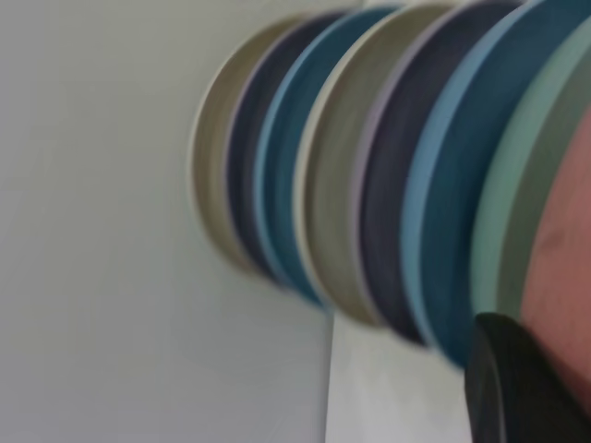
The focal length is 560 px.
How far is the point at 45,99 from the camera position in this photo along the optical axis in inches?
16.58

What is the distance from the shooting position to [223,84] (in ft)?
1.209

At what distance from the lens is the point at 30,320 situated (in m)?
0.435

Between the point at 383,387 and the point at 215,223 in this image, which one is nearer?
the point at 215,223

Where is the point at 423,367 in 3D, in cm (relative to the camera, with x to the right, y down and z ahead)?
(10.4, 12.0, 48.6)

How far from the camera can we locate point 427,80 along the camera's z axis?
0.255 metres

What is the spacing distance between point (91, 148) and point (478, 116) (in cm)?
31.3

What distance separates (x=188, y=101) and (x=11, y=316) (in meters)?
0.216

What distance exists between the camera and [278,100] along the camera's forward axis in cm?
32.1

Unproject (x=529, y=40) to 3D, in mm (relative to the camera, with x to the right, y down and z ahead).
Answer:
(94, -78, 236)

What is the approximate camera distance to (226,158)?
1.175ft

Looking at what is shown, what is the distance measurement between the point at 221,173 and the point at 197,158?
0.101ft

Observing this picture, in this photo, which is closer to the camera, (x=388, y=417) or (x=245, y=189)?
(x=245, y=189)

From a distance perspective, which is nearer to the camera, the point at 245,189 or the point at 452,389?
the point at 245,189

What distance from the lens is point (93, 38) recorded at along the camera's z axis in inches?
16.98

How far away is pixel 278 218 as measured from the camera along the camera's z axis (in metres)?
0.337

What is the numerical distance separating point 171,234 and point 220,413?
175mm

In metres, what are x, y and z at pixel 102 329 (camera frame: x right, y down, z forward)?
(-0.162, 0.082, 0.463)

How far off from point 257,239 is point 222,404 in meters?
0.234

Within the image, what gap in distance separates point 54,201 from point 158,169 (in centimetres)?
8.3

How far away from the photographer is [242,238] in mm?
366
